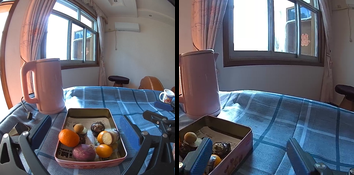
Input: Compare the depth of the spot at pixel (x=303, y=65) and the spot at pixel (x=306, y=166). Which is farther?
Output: spot at pixel (x=303, y=65)
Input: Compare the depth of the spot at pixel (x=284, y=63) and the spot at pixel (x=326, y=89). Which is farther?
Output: spot at pixel (x=326, y=89)
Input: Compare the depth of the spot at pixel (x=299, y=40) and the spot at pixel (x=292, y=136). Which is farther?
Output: spot at pixel (x=299, y=40)
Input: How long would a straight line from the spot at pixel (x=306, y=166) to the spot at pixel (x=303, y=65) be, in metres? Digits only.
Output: 1.89
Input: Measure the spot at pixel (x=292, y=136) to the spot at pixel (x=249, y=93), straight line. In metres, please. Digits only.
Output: 0.24
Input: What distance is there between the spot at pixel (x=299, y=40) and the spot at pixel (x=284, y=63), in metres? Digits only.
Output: 0.52
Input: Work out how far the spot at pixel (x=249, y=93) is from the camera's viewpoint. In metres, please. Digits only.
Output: 0.48
